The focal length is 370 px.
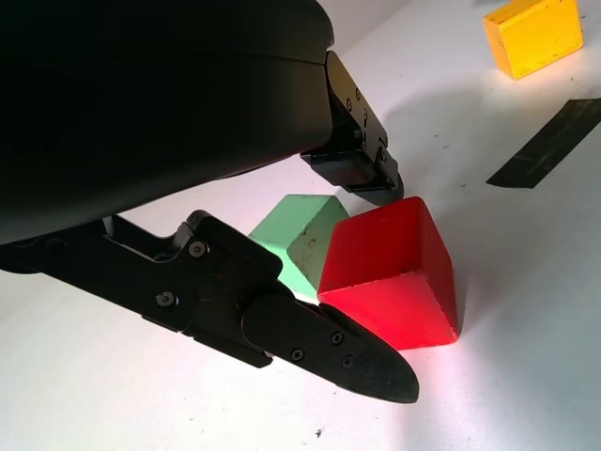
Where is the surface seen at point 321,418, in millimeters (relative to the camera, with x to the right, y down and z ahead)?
(10, 93, 173)

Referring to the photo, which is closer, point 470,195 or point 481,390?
point 481,390

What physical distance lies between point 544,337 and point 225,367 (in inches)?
6.80

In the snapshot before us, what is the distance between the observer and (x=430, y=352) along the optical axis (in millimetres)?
165

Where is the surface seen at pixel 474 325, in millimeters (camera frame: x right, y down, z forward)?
(78, 46, 162)

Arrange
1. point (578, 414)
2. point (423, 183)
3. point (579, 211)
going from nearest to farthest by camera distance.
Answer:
1. point (578, 414)
2. point (579, 211)
3. point (423, 183)

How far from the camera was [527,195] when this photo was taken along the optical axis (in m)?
0.195

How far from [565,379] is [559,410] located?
0.038ft

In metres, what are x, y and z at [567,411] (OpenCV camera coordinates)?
(0.092, 0.065, 0.126)

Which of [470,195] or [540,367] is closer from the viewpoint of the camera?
[540,367]

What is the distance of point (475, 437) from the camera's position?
0.442 ft

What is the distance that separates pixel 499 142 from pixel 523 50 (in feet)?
0.249

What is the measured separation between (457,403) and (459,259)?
2.83 inches

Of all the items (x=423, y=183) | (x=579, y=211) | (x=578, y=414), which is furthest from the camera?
(x=423, y=183)

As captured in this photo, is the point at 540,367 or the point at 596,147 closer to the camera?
the point at 540,367

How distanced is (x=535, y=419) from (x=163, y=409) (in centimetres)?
20.7

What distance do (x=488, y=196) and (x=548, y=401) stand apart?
0.368 feet

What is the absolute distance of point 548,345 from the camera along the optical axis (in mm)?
142

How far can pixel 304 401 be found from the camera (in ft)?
0.603

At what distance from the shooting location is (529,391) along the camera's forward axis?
0.445 feet

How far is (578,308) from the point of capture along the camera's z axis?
145mm

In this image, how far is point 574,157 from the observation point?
195 mm

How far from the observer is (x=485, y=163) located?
8.89 inches
